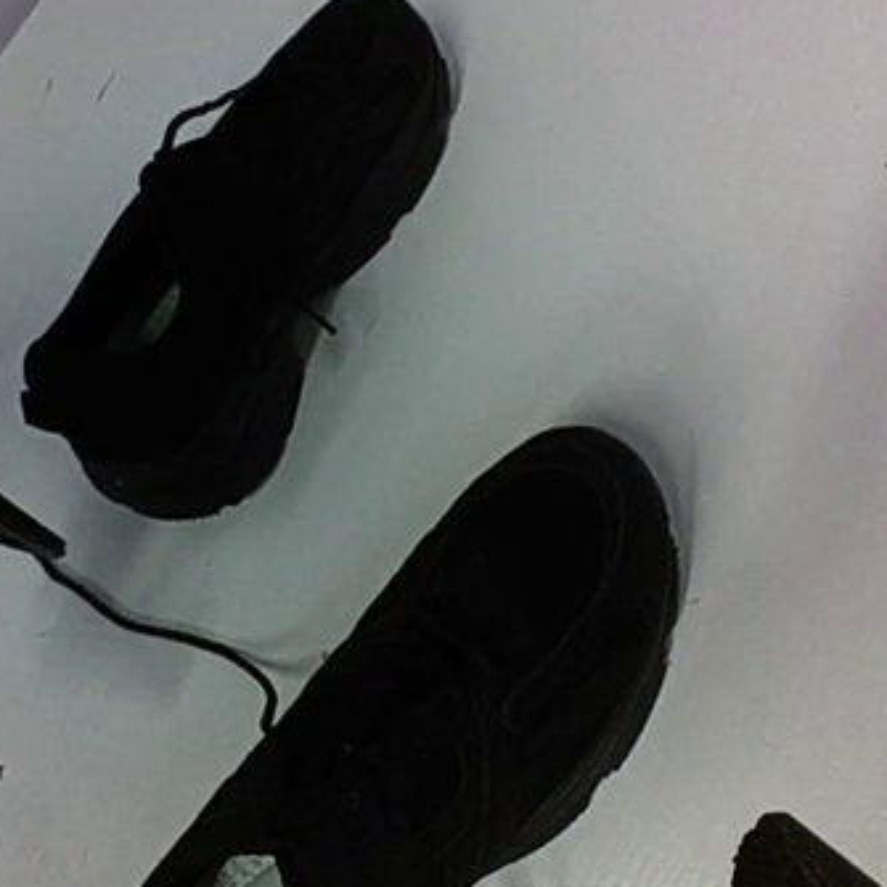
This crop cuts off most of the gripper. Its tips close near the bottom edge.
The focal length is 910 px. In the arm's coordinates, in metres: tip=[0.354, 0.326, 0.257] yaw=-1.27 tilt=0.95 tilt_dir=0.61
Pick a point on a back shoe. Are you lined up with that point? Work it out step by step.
Back shoe: pixel (244, 263)
Going straight down, the gripper lands at: (620, 814)
Gap right in the picture ~ -0.116 m
Gap up in the picture ~ 0.216 m
Picture right, in the arm's axes = (cos(yaw), sin(yaw)) = (cos(-1.27), sin(-1.27)) = (0.296, -0.955)
Picture up, in the arm's axes = (-sin(yaw), cos(yaw)) = (0.955, 0.296)
Move = gap right * picture right + gap up * picture up = -0.116 * (0.296, -0.955) + 0.216 * (0.955, 0.296) = (0.172, 0.175) m
New position = tip + move = (0.354, 0.326) + (0.172, 0.175) = (0.526, 0.501) m
Distance to move = sqrt(0.172**2 + 0.175**2) = 0.245 m
Lined up (within 0.02 m)? 0.245 >= 0.02, so no
